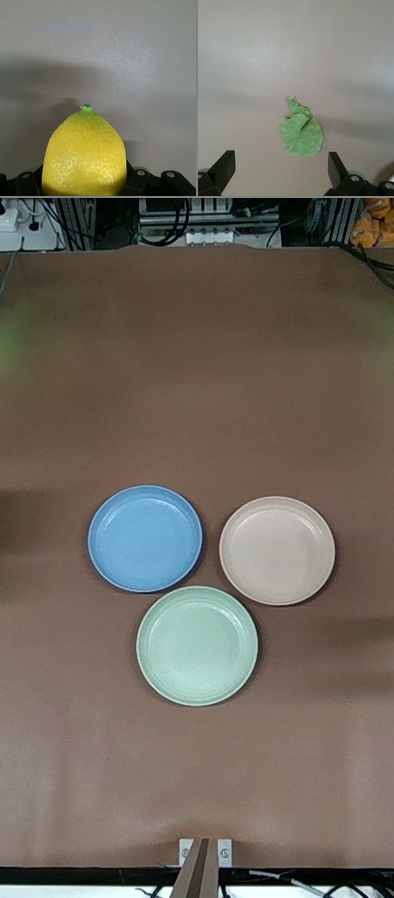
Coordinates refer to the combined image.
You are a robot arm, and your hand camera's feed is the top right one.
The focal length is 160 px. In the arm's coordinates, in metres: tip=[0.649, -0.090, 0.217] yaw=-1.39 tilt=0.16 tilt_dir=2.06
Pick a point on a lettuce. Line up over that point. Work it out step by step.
Lettuce: at (301, 131)
Where the gripper would land: (300, 114)
Offset right in the image ~ -0.001 m
Offset up in the image ~ -0.046 m
Image right, in the arm's axes = (cos(yaw), sin(yaw)) = (cos(-1.39), sin(-1.39)) = (0.180, -0.984)
Image up, in the arm's axes = (-sin(yaw), cos(yaw)) = (0.984, 0.180)
Move = offset right * image right + offset up * image up = -0.001 * (0.180, -0.984) + (-0.046) * (0.984, 0.180) = (-0.045, -0.007) m
Target = tip + move = (0.649, -0.090) + (-0.045, -0.007) = (0.604, -0.097) m
Distance to move = sqrt((-0.045)**2 + (-0.007)**2) = 0.046 m
Lined up before the move (within 0.02 m)? 0.046 >= 0.02, so no
